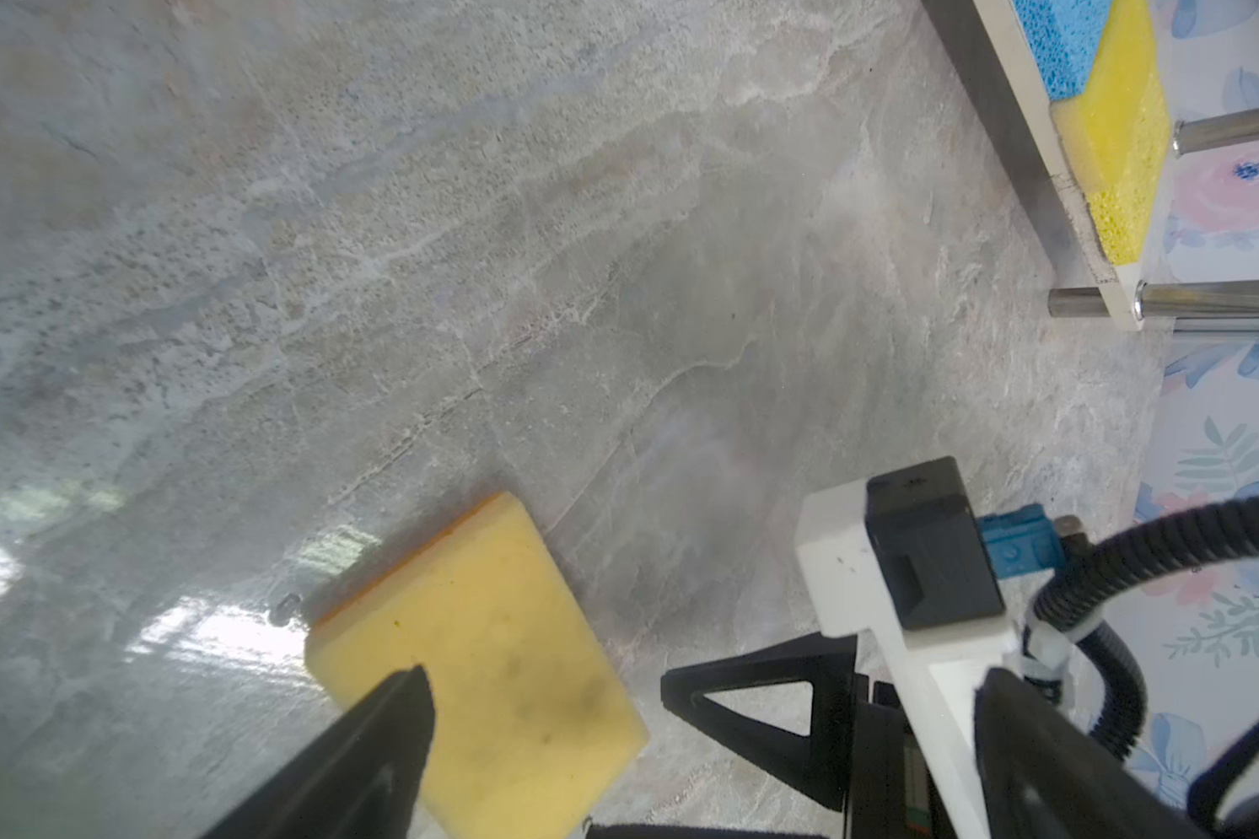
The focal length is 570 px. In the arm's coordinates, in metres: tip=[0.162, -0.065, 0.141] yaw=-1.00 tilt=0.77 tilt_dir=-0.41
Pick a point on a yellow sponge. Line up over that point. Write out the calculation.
Yellow sponge: pixel (475, 612)
Spot straight below the gripper: (468, 522)
Offset right in the image ≈ 0.000 m
Offset up in the image ≈ -0.027 m
Image right, in the arm's axes = (cos(yaw), sin(yaw)) = (cos(-1.00), sin(-1.00)) = (0.540, -0.841)
Image up, in the arm's axes = (-sin(yaw), cos(yaw)) = (0.841, 0.540)
Move = offset right · image right + offset up · image up = 0.000 · (0.540, -0.841) + (-0.027) · (0.841, 0.540) = (-0.023, -0.015) m
Goal = tip + move = (0.162, -0.065) + (-0.023, -0.015) = (0.139, -0.080) m
Distance to move = √((-0.023)² + (-0.015)²) = 0.027 m
Already lined up (within 0.02 m)? 0.027 ≥ 0.02, so no
